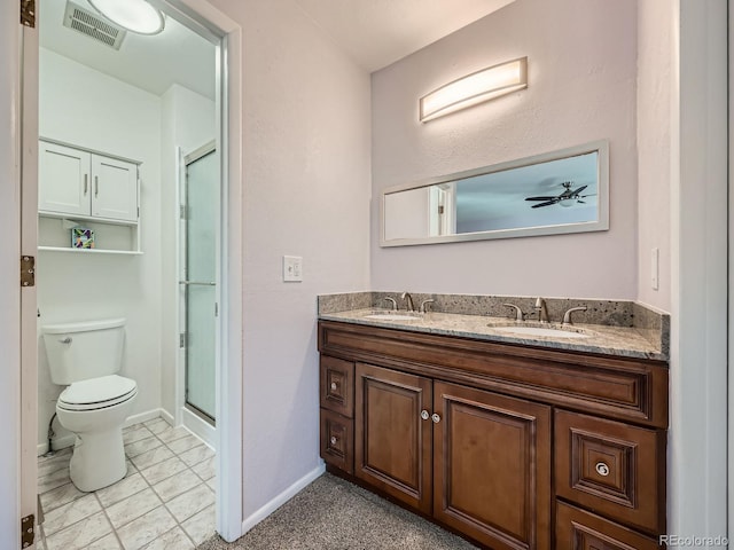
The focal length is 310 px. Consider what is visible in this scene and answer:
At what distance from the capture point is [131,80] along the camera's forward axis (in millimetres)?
2236

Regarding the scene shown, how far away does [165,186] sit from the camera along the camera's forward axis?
7.78ft

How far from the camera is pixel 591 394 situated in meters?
0.95

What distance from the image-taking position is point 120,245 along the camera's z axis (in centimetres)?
223

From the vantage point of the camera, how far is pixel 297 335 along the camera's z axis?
1590 millimetres

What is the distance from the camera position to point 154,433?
216cm

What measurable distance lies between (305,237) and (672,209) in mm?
1374

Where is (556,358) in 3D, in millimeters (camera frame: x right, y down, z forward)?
(606, 265, 1004)

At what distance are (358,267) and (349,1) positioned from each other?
1371 millimetres

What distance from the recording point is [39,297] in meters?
1.89

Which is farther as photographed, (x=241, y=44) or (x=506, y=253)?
(x=506, y=253)

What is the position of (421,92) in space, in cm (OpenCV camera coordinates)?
(33, -110, 189)

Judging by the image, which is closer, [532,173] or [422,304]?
[532,173]

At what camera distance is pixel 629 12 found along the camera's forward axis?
4.27ft

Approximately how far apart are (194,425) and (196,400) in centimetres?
17

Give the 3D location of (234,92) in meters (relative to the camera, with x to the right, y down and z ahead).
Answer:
(-0.56, -0.77, 1.32)

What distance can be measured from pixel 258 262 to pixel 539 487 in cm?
135

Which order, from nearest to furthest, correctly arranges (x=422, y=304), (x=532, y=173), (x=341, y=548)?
(x=341, y=548) → (x=532, y=173) → (x=422, y=304)

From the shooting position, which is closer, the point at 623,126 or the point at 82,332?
the point at 623,126

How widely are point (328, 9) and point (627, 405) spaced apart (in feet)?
6.82

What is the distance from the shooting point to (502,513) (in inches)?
44.3

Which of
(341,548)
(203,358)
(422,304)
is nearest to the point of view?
(341,548)

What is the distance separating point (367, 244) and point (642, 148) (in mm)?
1393
